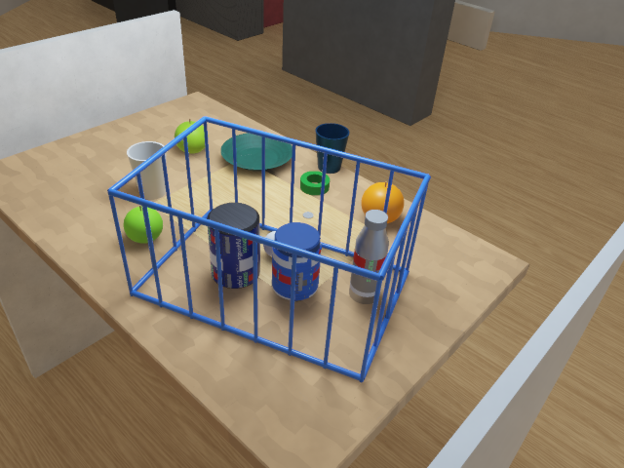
**Estimate, in the real 3D scene, the distance from the plate at [253, 152] to the bottle at [369, 255]. In centimeters, please.**
45.9

**is the cup at [152, 172] nearer to camera compared to the can at [234, 246]
True or false?**
False.

**Tell me how far into the scene the point at [11, 387] sits, measured from the camera. In centimeters, please.**
142.3

**For the bottle at [369, 255] and the plate at [253, 152], which is farther from the camera?**
plate

**What's the depth of the point at [137, 327] in this frame? In centimeters, please.**
74.5

**Which has the larger distance to the camera, the point at [235, 105] or the point at [195, 149]?**
point at [235, 105]

**What is the depth value of the point at [269, 146]? In centimeters, please.**
112.5

**Looking at this photo, is the point at [256, 219] farther from the camera than the point at [19, 353]? True or false?**
False.

